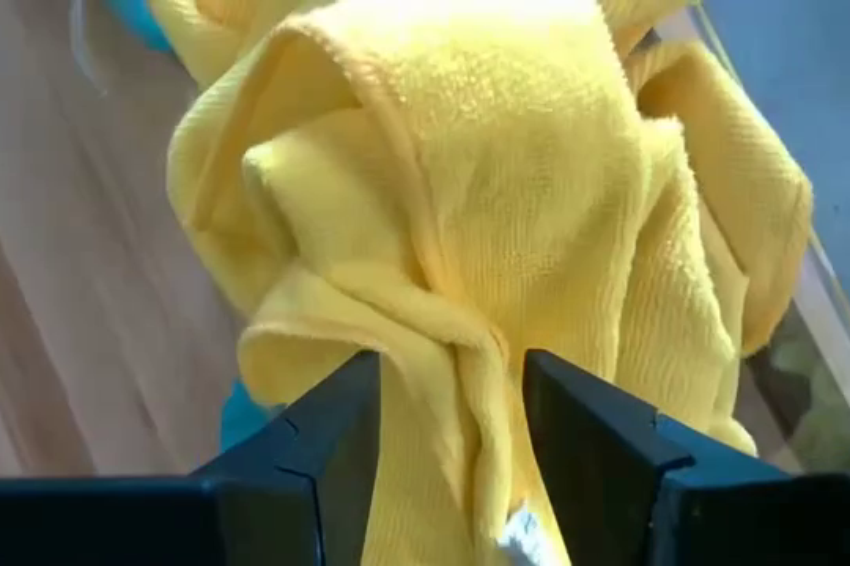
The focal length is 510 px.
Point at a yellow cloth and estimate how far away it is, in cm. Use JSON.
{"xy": [449, 283], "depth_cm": 11.7}
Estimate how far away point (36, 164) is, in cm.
27.5
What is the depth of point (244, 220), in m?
0.139
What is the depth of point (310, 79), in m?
0.110
